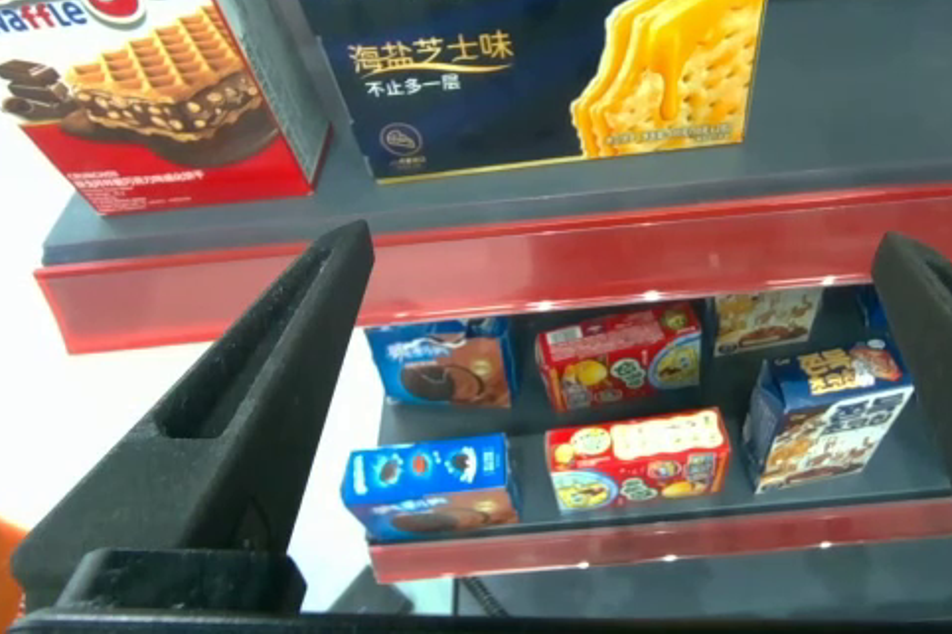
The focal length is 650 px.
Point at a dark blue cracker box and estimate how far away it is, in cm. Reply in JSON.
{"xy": [532, 42], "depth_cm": 22.3}
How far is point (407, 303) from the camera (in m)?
0.260
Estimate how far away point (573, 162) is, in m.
0.263
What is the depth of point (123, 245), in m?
0.254
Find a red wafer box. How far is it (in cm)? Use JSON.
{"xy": [135, 60], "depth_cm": 21.0}
